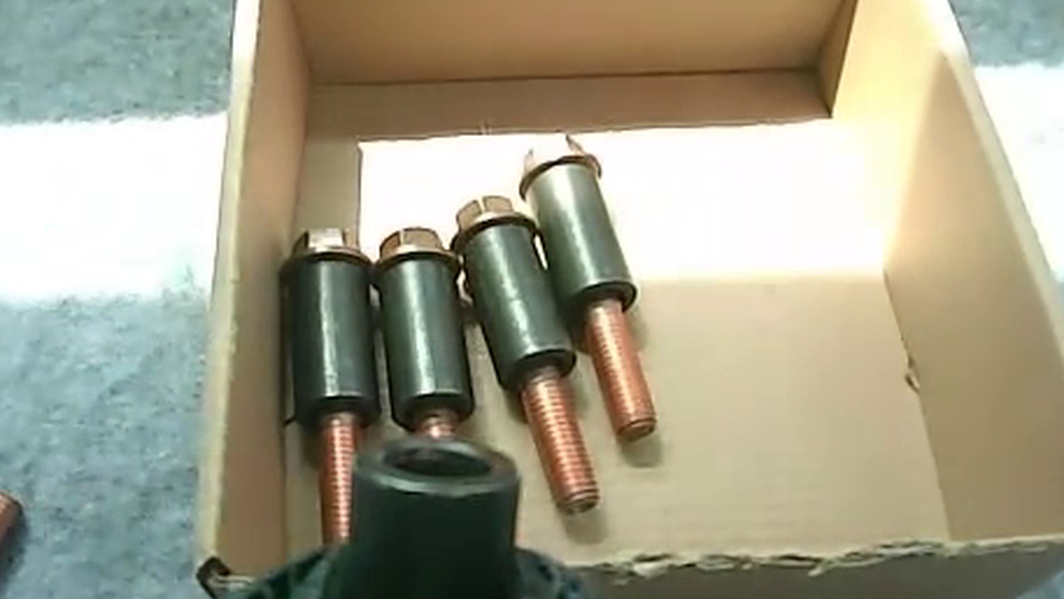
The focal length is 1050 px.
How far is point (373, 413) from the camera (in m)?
0.222
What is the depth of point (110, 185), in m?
0.263
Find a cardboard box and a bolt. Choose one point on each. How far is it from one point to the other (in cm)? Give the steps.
Cardboard box: pixel (885, 441), depth ≈ 23.0 cm
Bolt: pixel (559, 178), depth ≈ 24.4 cm
Difference in the image plane ≈ 9.2 cm
Depth difference = 24.4 − 23.0 = 1.4 cm
Distance = √(difference in the image plane² + depth difference²) = √(9.2² + 1.4²) = 9.3 cm
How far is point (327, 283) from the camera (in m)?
0.226
